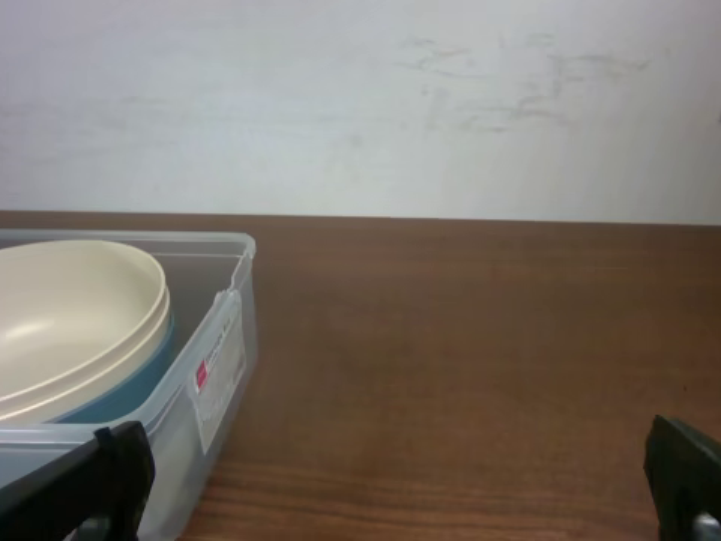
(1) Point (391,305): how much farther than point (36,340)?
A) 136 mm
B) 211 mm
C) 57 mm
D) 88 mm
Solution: D
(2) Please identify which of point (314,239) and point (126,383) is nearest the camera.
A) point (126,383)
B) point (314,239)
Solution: A
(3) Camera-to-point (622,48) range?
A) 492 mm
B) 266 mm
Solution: A
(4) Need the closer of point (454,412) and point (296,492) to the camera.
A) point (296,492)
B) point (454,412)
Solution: A
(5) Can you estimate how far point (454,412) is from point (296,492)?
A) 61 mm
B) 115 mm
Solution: B
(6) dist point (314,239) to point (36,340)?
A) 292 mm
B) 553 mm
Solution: A
